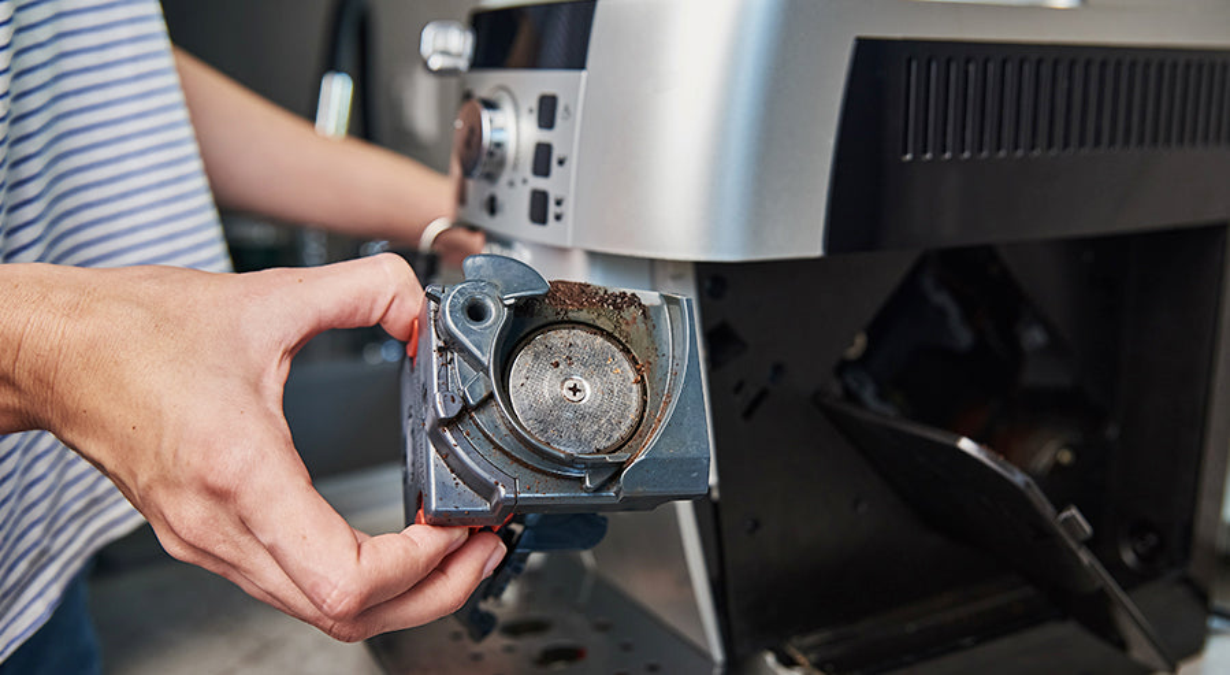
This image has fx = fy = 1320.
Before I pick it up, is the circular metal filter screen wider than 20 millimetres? Yes.
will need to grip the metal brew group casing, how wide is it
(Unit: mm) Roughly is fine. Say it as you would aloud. Ninety-four millimetres.
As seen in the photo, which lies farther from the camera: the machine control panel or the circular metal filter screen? The machine control panel.
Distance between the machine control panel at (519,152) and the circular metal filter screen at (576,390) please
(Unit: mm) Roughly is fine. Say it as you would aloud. One hundred fifty-seven millimetres.
